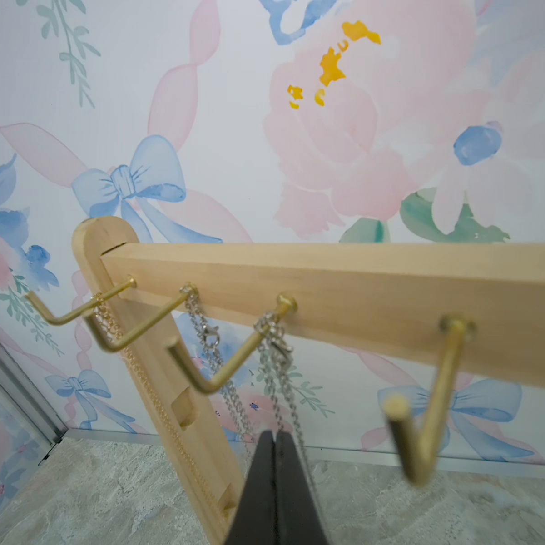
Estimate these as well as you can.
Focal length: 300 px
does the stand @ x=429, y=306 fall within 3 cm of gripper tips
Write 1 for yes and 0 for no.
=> 0
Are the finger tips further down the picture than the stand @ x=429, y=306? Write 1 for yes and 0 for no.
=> 1
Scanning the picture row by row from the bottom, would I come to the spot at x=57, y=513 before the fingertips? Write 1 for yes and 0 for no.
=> 1
